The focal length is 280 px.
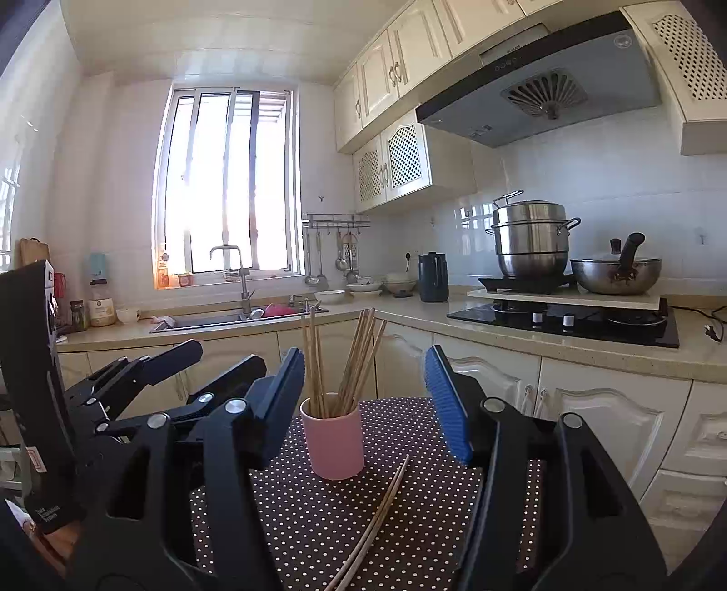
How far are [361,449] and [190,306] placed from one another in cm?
135.7

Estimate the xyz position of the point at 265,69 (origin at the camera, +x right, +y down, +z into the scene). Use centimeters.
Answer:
(-65.9, -139.8, 137.8)

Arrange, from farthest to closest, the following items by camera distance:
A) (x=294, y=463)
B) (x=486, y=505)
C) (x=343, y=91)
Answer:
(x=343, y=91) > (x=294, y=463) > (x=486, y=505)

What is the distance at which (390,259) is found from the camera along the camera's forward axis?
1.904 metres

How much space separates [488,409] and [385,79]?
151.9cm

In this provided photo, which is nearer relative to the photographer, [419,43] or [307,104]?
[419,43]

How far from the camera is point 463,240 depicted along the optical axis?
57.01 inches

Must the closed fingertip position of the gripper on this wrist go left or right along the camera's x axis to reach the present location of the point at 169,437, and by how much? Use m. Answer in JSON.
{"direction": "left", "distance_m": 0.060}

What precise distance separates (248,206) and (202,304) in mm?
651

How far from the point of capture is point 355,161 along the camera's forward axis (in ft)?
5.750

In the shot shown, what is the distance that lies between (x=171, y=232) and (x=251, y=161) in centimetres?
66.4

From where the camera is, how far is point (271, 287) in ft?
5.085

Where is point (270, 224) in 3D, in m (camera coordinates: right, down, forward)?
(-0.582, -0.350, 1.644)

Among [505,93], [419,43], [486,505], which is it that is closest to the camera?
[486,505]

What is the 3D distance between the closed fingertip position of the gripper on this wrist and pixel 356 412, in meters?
0.237

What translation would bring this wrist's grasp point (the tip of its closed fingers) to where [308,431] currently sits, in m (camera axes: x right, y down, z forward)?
(-0.072, 0.155, 0.186)

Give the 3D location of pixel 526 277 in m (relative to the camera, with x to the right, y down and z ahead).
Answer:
(0.507, -0.009, 0.774)

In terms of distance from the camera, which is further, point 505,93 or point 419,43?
point 419,43

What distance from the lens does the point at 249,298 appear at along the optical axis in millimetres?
1338

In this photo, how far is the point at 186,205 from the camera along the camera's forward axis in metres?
1.377

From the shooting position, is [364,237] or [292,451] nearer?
[292,451]

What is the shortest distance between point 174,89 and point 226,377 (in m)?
2.079

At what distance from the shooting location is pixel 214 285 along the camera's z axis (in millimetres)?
1387

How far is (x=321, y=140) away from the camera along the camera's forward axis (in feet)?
5.490

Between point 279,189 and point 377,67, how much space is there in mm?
964

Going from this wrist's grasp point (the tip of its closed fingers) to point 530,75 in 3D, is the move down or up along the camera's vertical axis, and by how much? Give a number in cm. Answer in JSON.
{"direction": "up", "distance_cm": 64.0}

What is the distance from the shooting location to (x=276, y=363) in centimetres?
102.0
